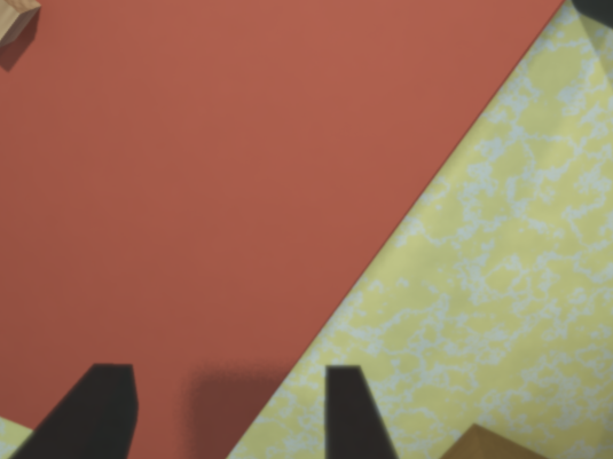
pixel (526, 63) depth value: 40.4 in.
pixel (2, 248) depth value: 12.2 in.
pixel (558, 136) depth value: 42.6 in.
